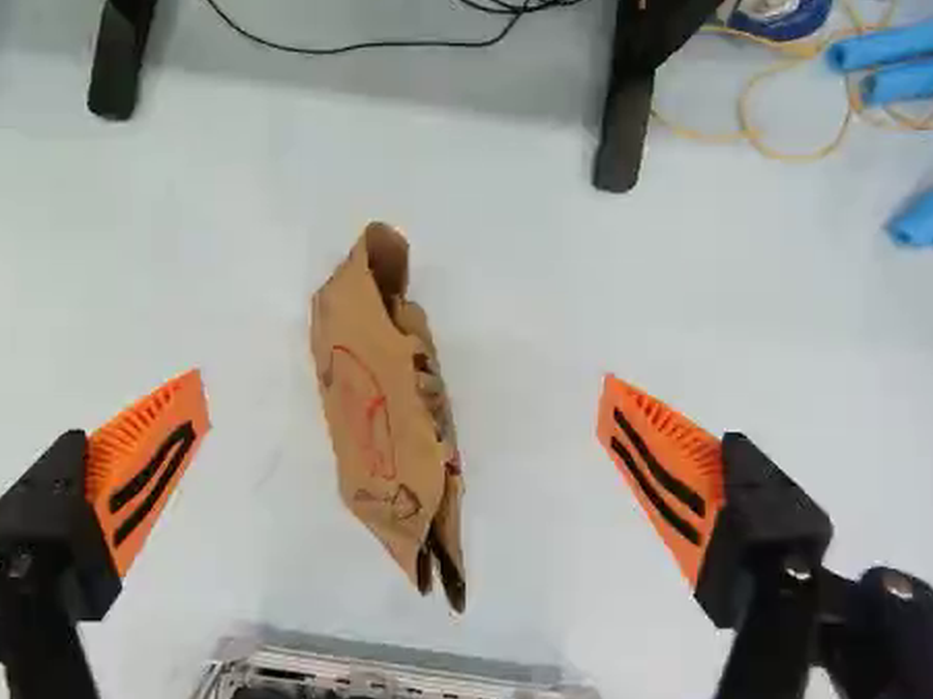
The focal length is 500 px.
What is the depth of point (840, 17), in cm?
88.9
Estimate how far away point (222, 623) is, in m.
0.776
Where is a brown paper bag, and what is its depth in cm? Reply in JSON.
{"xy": [371, 340], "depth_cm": 57.2}
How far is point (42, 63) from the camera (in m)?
0.896
